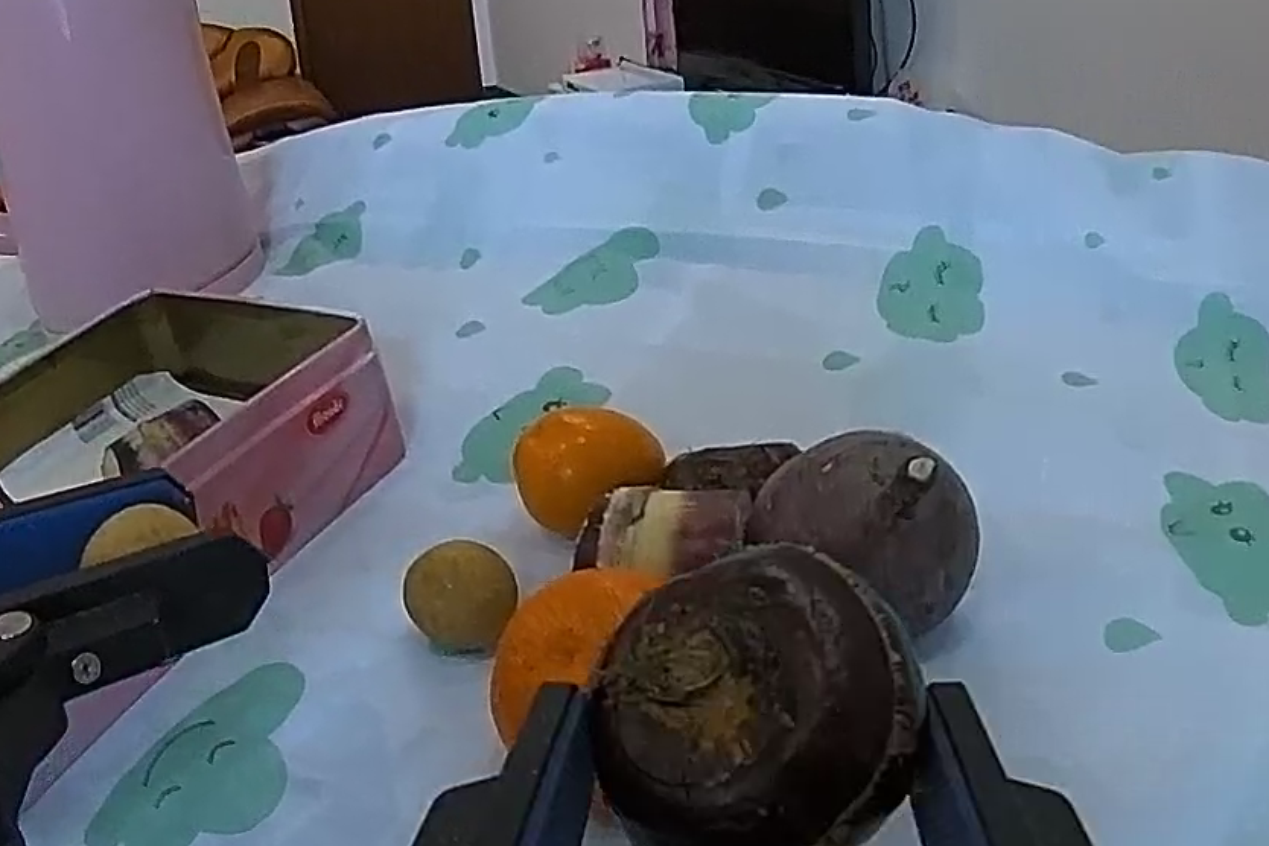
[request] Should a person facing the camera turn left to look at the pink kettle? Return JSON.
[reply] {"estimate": "no"}
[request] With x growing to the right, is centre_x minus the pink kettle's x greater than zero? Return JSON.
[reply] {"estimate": "yes"}
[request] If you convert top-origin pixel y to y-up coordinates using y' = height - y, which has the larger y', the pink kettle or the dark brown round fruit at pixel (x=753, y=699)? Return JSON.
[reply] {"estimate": "the pink kettle"}
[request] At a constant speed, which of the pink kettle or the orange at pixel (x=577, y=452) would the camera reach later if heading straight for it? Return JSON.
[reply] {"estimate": "the pink kettle"}
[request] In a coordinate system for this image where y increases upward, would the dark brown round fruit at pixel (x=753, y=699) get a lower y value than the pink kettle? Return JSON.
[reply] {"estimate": "yes"}
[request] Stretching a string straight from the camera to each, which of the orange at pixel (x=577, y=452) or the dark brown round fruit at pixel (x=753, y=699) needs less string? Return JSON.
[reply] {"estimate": "the dark brown round fruit"}
